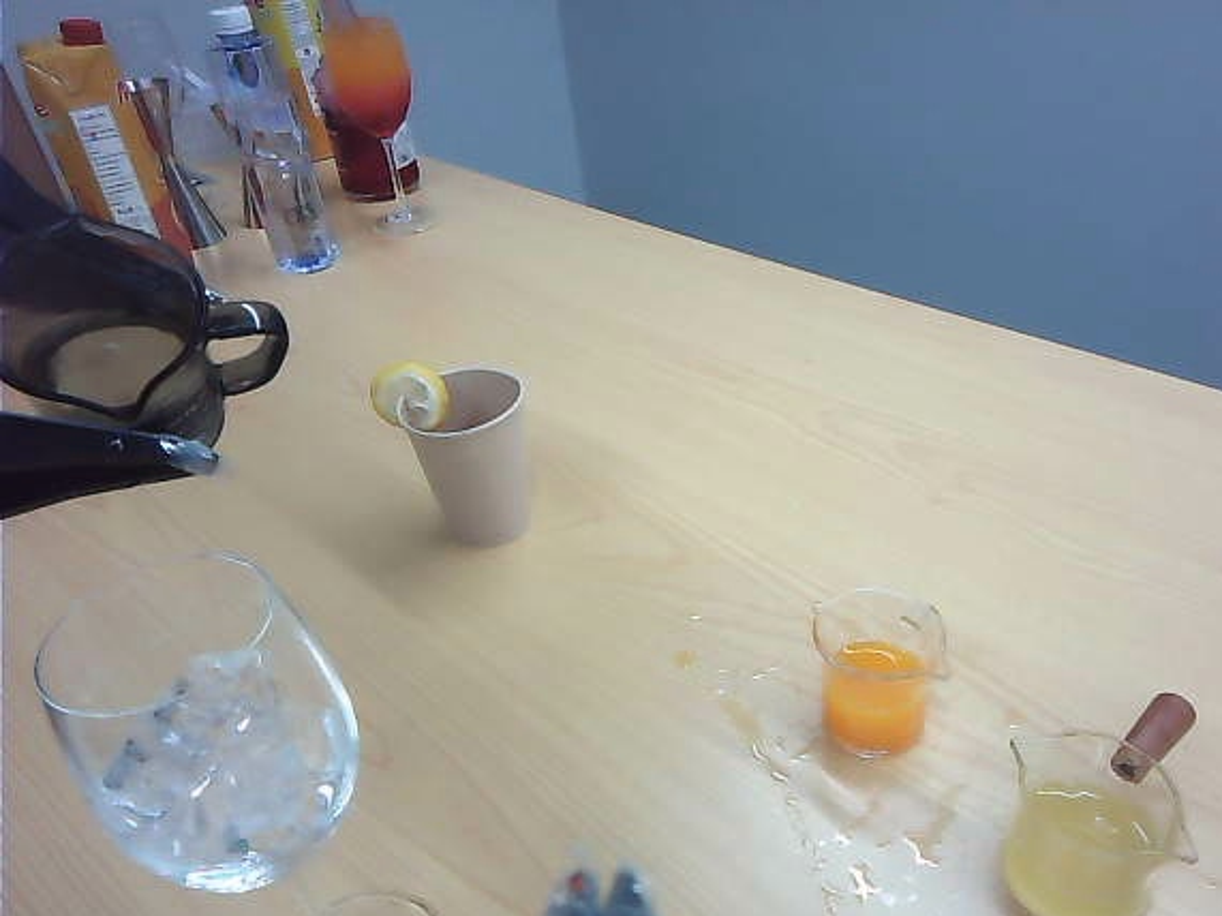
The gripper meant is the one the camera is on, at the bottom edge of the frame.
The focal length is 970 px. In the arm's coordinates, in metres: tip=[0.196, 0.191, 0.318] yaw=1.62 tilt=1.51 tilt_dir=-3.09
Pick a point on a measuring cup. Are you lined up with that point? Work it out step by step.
Measuring cup: at (108, 322)
Where the gripper would land if lowered vertically: below the picture
Error right in the picture ≈ -0.170 m
Error up in the picture ≈ 0.207 m
Picture right, in the arm's axes = (cos(yaw), sin(yaw)) = (cos(1.62), sin(1.62)) = (-0.049, 0.999)
Picture up, in the arm's axes = (-sin(yaw), cos(yaw)) = (-0.999, -0.049)
Move = error right × picture right + error up × picture up = -0.170 × (-0.049, 0.999) + 0.207 × (-0.999, -0.049) = (-0.198, -0.180) m
Target = tip + move = (0.196, 0.191) + (-0.198, -0.180) = (-0.002, 0.011) m
Length of the move = √((-0.198)² + (-0.180)²) = 0.268 m
Lined up (within 0.02 m)? 0.268 ≥ 0.02, so no
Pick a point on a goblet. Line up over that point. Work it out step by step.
Goblet: at (204, 730)
Where the gripper would land if lowered vertically: below the picture
Error right in the picture ≈ -0.148 m
Error up in the picture ≈ 0.142 m
Picture right, in the arm's axes = (cos(yaw), sin(yaw)) = (cos(1.62), sin(1.62)) = (-0.049, 0.999)
Picture up, in the arm's axes = (-sin(yaw), cos(yaw)) = (-0.999, -0.049)
Move = error right × picture right + error up × picture up = -0.148 × (-0.049, 0.999) + 0.142 × (-0.999, -0.049) = (-0.135, -0.155) m
Target = tip + move = (0.196, 0.191) + (-0.135, -0.155) = (0.061, 0.036) m
Length of the move = √((-0.135)² + (-0.155)²) = 0.206 m
Already lined up (within 0.02 m)? 0.206 ≥ 0.02, so no
